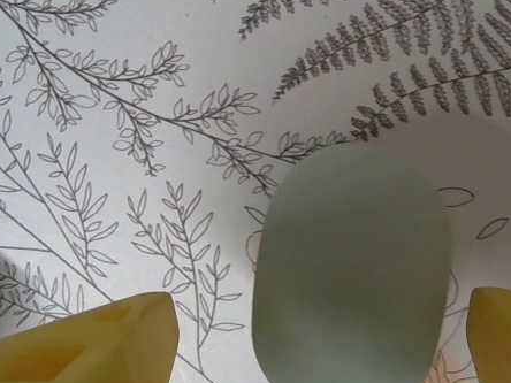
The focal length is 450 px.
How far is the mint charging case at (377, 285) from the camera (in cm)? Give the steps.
True size ≈ 3.9 cm
Endpoints: (255, 268), (447, 295)
Size in pixels = √((447 − 255)² + (295 − 268)²) = 194 px
Depth = focal length × true size / size in pixels = 450 × 3.9 / 194 = 9.0 cm
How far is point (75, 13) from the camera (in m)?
0.120
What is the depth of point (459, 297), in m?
0.116
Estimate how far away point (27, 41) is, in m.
0.121
